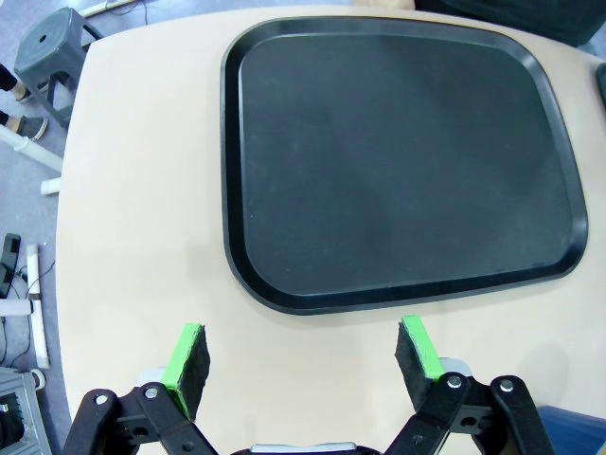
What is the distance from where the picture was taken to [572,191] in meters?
0.271

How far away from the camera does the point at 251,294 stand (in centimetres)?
24.2

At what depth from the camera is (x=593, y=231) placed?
0.272 metres

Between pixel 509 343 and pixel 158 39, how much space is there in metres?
0.446

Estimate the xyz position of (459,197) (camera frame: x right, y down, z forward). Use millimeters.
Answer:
(133, -30, 268)

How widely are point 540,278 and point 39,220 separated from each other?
1523 mm

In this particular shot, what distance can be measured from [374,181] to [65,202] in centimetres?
27.8

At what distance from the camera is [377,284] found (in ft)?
0.841

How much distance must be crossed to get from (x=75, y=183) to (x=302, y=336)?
246 mm

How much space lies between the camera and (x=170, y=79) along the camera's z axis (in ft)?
0.935

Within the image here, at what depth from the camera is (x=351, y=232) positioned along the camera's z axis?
0.859 ft

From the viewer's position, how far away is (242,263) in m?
0.250

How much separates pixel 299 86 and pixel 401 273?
178mm

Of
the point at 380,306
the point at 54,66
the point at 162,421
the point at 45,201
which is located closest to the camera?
the point at 162,421

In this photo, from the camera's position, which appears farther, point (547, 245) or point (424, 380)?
point (547, 245)

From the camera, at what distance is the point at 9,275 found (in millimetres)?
1029

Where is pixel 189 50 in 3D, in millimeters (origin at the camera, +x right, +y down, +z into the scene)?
(-110, -177, 290)

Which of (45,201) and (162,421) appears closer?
(162,421)

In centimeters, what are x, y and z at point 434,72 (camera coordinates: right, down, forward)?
(12.6, -15.3, 28.6)

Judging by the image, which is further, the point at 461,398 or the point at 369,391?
the point at 369,391

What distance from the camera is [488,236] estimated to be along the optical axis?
0.866 ft

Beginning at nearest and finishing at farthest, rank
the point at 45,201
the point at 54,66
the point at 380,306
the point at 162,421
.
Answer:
the point at 162,421 → the point at 380,306 → the point at 54,66 → the point at 45,201

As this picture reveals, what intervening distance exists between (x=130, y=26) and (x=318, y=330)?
168.1 cm
